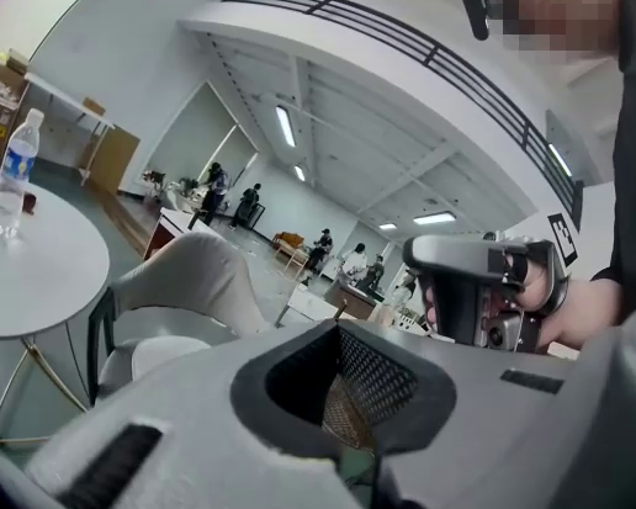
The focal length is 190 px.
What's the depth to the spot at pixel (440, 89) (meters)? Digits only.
1.040
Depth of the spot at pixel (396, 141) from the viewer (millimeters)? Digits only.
2090
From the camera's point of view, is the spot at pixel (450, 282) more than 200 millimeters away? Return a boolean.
false
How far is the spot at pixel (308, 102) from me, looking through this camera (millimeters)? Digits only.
2246
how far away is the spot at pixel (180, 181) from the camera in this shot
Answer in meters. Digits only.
3.691
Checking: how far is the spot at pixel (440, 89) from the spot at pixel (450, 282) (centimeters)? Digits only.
196.5
